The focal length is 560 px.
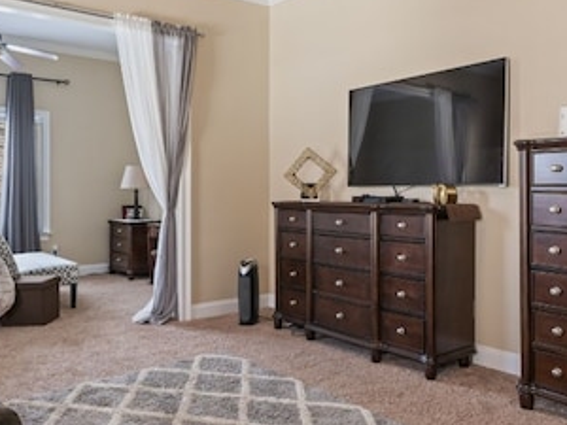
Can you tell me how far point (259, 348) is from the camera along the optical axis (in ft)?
13.5

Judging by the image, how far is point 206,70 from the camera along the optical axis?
16.7 ft

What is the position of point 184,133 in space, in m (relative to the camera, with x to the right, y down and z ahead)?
(-0.85, -0.69, 4.92)

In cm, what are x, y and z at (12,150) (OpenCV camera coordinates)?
(-329, -77, 698)

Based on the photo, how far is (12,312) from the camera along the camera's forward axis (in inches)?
190

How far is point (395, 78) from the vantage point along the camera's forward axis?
421 centimetres

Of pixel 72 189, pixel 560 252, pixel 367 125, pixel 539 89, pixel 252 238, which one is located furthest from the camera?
pixel 72 189

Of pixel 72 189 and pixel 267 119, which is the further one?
pixel 72 189

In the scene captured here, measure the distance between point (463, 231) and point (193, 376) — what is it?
1932 mm

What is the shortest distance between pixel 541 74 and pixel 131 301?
14.4ft

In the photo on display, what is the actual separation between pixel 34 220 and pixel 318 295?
14.5ft

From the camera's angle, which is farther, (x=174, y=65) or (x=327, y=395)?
(x=174, y=65)

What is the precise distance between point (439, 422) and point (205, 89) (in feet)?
11.4

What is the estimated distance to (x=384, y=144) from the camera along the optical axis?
421cm

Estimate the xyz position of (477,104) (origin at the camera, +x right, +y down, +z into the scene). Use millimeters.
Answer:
(1262, -702, 3602)

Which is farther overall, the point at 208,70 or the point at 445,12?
the point at 208,70

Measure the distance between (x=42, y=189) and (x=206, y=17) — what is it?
3665 mm

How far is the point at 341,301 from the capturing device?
4.07m

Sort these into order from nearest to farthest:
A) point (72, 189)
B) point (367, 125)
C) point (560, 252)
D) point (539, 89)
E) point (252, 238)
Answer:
1. point (560, 252)
2. point (539, 89)
3. point (367, 125)
4. point (252, 238)
5. point (72, 189)

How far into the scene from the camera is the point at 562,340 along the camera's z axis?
280cm

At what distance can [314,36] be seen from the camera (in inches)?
195

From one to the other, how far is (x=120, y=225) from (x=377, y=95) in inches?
178

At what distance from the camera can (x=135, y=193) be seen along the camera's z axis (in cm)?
809
